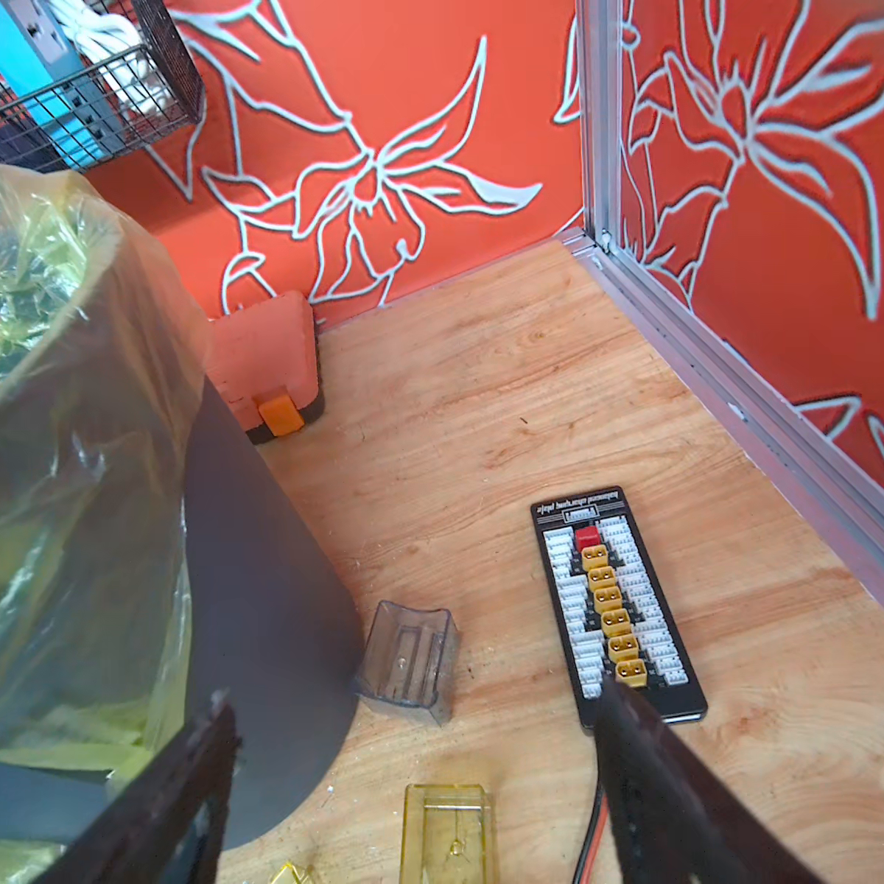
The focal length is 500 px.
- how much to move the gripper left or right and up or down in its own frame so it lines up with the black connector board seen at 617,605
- right 12.4 cm; down 14.2 cm
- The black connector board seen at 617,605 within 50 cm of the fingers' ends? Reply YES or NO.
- YES
